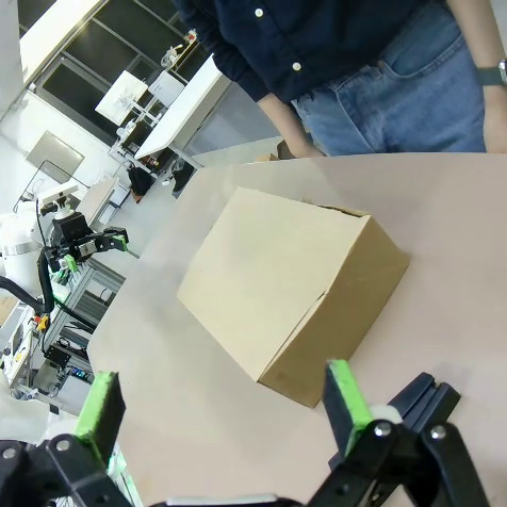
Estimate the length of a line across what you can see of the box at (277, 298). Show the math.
Actual size ≈ 18.1 cm
Edges: (237, 362), (334, 209)
Size in the image = √((334 − 237)² + (362 − 209)²) = 181 px
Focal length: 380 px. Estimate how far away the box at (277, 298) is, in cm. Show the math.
Depth = focal length × actual size ÷ size in the image = 380 × 18.1 ÷ 181 = 38.0 cm
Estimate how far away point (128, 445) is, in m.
0.595
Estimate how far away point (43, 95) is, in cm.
520.0
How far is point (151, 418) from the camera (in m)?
0.589
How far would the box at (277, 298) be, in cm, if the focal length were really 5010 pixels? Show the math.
Depth = focal length × actual size ÷ size in the image = 5010 × 18.1 ÷ 181 = 501.0 cm
